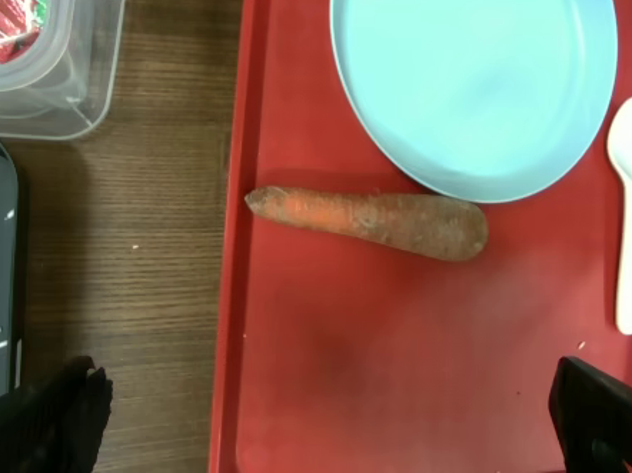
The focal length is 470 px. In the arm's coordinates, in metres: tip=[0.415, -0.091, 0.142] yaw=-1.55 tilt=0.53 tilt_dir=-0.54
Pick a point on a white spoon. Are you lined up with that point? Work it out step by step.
White spoon: pixel (629, 125)
Where the gripper would land: (239, 279)
Error right in the image ≈ 0.249 m
Error up in the image ≈ 0.095 m
Image right, in the arm's axes = (cos(yaw), sin(yaw)) = (cos(-1.55), sin(-1.55)) = (0.021, -1.000)
Image up, in the arm's axes = (-sin(yaw), cos(yaw)) = (1.000, 0.021)
Move = error right * image right + error up * image up = 0.249 * (0.021, -1.000) + 0.095 * (1.000, 0.021) = (0.100, -0.247) m
Target = tip + move = (0.415, -0.091) + (0.100, -0.247) = (0.515, -0.338) m
Length of the move = sqrt(0.100^2 + (-0.247)^2) = 0.266 m
Lined up (within 0.02 m)? 0.266 >= 0.02, so no
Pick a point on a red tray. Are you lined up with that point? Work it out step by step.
Red tray: pixel (391, 349)
Where the gripper would land: (239, 279)
Error right in the image ≈ 0.087 m
Error up in the image ≈ -0.044 m
Image right, in the arm's axes = (cos(yaw), sin(yaw)) = (cos(-1.55), sin(-1.55)) = (0.021, -1.000)
Image up, in the arm's axes = (-sin(yaw), cos(yaw)) = (1.000, 0.021)
Move = error right * image right + error up * image up = 0.087 * (0.021, -1.000) + (-0.044) * (1.000, 0.021) = (-0.042, -0.088) m
Target = tip + move = (0.415, -0.091) + (-0.042, -0.088) = (0.373, -0.179) m
Length of the move = sqrt((-0.042)^2 + (-0.088)^2) = 0.098 m
Lined up (within 0.02 m)? 0.098 >= 0.02, so no
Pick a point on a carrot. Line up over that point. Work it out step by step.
Carrot: pixel (429, 225)
Where the gripper would land: (239, 279)
Error right in the image ≈ 0.094 m
Error up in the image ≈ 0.029 m
Image right, in the arm's axes = (cos(yaw), sin(yaw)) = (cos(-1.55), sin(-1.55)) = (0.021, -1.000)
Image up, in the arm's axes = (-sin(yaw), cos(yaw)) = (1.000, 0.021)
Move = error right * image right + error up * image up = 0.094 * (0.021, -1.000) + 0.029 * (1.000, 0.021) = (0.031, -0.093) m
Target = tip + move = (0.415, -0.091) + (0.031, -0.093) = (0.446, -0.184) m
Length of the move = sqrt(0.031^2 + (-0.093)^2) = 0.098 m
Already lined up (within 0.02 m)? 0.098 >= 0.02, so no
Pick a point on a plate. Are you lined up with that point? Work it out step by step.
Plate: pixel (476, 37)
Where the gripper would land: (239, 279)
Error right in the image ≈ 0.135 m
Error up in the image ≈ 0.139 m
Image right, in the arm's axes = (cos(yaw), sin(yaw)) = (cos(-1.55), sin(-1.55)) = (0.021, -1.000)
Image up, in the arm's axes = (-sin(yaw), cos(yaw)) = (1.000, 0.021)
Move = error right * image right + error up * image up = 0.135 * (0.021, -1.000) + 0.139 * (1.000, 0.021) = (0.142, -0.132) m
Target = tip + move = (0.415, -0.091) + (0.142, -0.132) = (0.557, -0.223) m
Length of the move = sqrt(0.142^2 + (-0.132)^2) = 0.194 m
Lined up (within 0.02 m)? 0.194 >= 0.02, so no
